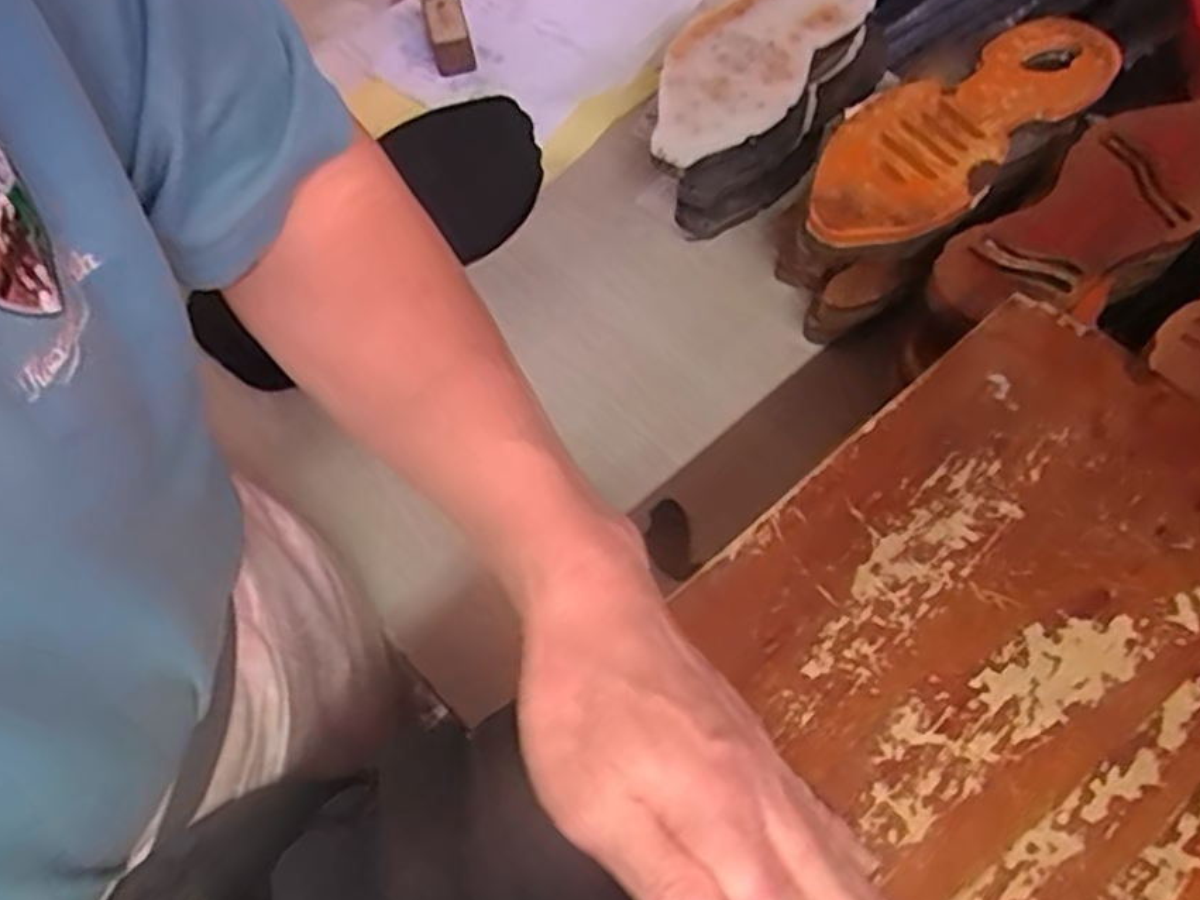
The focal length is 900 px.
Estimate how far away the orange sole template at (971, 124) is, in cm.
61.7
